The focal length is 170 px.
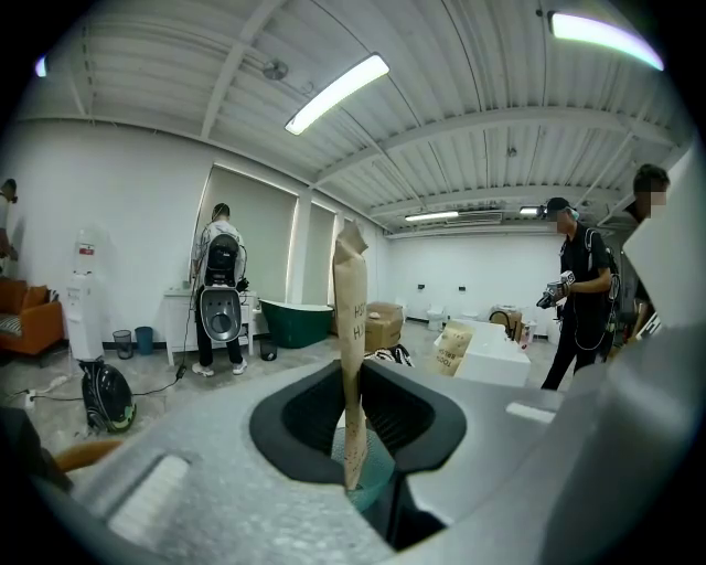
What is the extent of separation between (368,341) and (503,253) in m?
3.73

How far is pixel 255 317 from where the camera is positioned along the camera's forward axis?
7.137ft

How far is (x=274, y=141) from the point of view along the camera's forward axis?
1876 millimetres

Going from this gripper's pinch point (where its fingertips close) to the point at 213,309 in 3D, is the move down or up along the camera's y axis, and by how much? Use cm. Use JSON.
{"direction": "down", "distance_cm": 20.0}

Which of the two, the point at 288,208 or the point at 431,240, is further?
the point at 431,240

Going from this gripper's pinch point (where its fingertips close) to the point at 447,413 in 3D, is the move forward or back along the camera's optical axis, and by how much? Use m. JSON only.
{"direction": "back", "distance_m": 0.052}

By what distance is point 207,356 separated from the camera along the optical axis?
1262 mm

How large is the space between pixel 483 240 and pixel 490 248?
0.892 ft

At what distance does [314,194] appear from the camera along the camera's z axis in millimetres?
3121

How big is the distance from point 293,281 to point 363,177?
229.7cm

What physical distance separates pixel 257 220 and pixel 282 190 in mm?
762

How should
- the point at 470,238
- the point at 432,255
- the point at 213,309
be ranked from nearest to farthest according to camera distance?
the point at 213,309
the point at 470,238
the point at 432,255

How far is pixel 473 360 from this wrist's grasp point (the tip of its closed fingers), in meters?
1.37

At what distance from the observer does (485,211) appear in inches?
110.11

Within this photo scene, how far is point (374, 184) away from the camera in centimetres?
301.4

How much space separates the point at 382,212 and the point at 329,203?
1.30m

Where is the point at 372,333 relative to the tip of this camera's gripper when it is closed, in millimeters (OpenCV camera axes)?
(301, 751, 2296)

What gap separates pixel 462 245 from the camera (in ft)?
12.31

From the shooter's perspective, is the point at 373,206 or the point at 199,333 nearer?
the point at 199,333

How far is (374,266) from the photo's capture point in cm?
472.6

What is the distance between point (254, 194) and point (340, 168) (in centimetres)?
144.7

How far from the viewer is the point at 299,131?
1.41m

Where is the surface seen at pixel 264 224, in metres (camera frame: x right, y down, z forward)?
(-1.440, -0.915, 2.498)

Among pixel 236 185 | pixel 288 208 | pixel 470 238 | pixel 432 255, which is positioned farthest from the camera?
pixel 432 255

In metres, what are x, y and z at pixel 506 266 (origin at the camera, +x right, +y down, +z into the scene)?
(3.623, -0.314, 3.059)

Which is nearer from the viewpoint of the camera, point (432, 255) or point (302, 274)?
point (302, 274)

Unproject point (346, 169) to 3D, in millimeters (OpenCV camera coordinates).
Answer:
(-71, -1714, 2307)
